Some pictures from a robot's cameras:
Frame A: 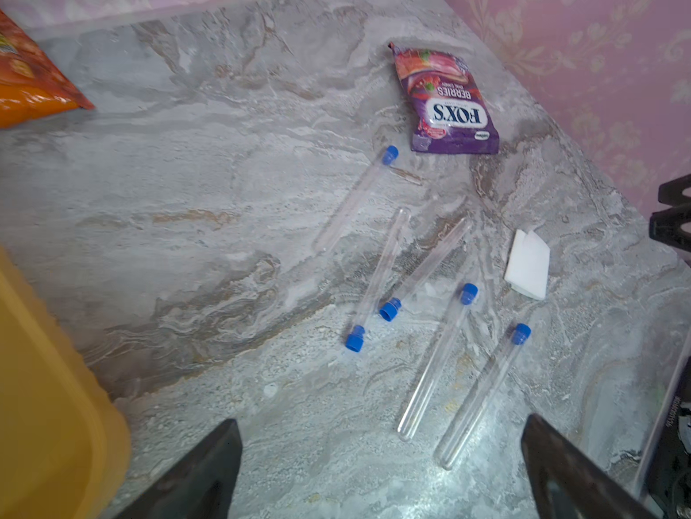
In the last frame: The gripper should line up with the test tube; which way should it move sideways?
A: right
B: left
A
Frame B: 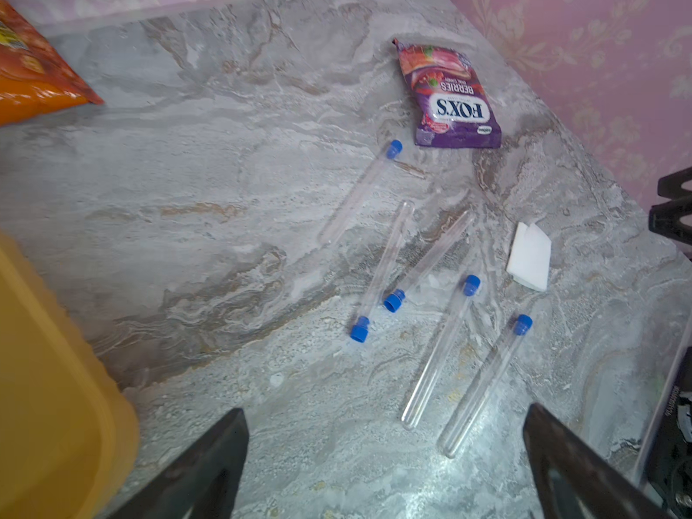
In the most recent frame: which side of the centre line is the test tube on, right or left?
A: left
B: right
B
